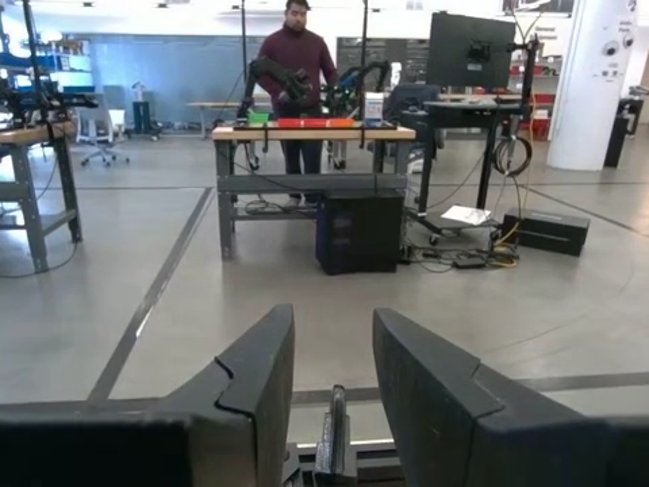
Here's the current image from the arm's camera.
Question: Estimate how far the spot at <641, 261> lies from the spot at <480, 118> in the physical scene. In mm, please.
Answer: 1312 millimeters

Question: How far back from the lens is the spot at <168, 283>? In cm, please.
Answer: 248.7 centimeters

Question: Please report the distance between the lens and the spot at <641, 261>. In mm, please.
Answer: 2769 millimeters

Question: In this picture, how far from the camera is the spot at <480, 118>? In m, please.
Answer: 2.990 meters

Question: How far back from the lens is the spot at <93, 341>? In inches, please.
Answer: 77.4 inches

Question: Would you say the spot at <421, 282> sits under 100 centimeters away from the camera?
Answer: no

